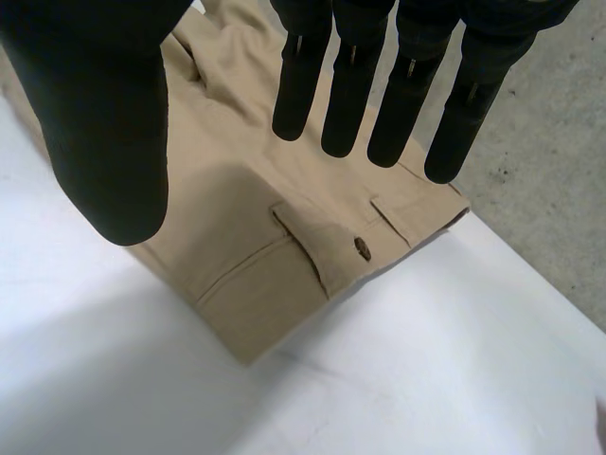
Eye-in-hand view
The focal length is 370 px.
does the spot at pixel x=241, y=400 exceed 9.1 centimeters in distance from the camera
yes

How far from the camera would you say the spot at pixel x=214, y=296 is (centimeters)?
approx. 18.8 centimeters

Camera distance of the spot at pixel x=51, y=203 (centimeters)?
approx. 18.1 centimeters

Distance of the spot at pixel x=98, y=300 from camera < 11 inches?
yes

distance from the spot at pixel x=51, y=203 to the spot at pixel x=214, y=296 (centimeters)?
approx. 9.1 centimeters

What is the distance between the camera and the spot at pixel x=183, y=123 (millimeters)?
approx. 273 millimeters

